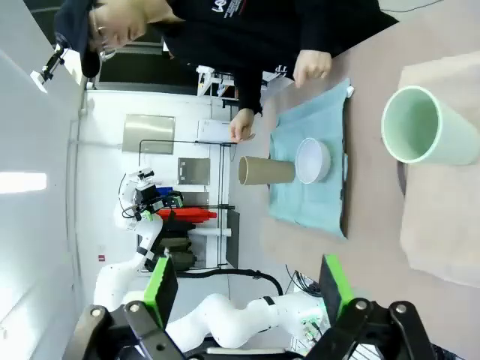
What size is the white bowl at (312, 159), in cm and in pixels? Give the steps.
Physical size ~ 10.9 cm
Edges: (312, 138), (312, 182)
Apparent size = 182 - 138 = 44 px
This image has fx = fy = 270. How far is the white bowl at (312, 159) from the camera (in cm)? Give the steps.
Depth = focal length * physical size / apparent size = 270 * 10.9 / 44 = 66.9 cm
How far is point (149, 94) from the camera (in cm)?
432.9
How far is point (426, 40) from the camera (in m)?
0.36
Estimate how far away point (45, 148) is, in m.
2.69
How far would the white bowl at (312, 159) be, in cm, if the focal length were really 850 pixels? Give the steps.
Depth = focal length * physical size / apparent size = 850 * 10.9 / 44 = 210.6 cm
